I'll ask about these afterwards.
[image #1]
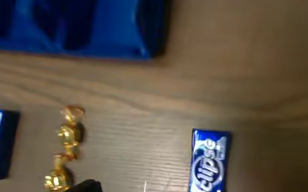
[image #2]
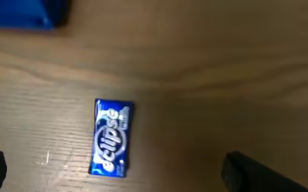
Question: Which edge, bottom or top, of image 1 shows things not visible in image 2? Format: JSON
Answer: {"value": "top"}

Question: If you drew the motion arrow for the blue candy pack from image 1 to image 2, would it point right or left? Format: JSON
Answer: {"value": "left"}

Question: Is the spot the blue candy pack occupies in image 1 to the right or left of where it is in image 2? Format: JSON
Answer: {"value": "right"}

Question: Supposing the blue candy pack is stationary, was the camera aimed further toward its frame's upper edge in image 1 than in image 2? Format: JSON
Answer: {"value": "yes"}

